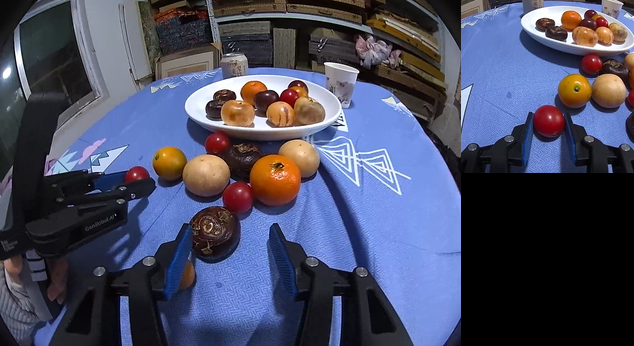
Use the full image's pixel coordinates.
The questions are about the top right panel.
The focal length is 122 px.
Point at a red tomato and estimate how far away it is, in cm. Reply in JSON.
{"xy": [549, 121], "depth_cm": 10.1}
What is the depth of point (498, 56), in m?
0.204
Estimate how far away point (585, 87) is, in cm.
11.6
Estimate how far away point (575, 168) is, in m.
0.095
